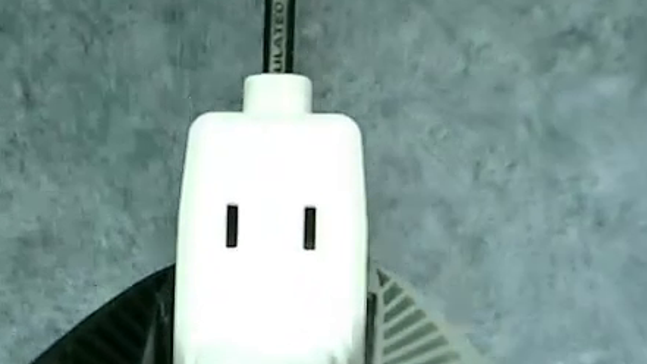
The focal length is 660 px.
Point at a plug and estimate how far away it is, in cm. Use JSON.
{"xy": [272, 247], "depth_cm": 11.1}
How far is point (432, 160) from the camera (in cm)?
13.1
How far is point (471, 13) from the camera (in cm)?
12.9
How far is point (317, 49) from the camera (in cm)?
13.1
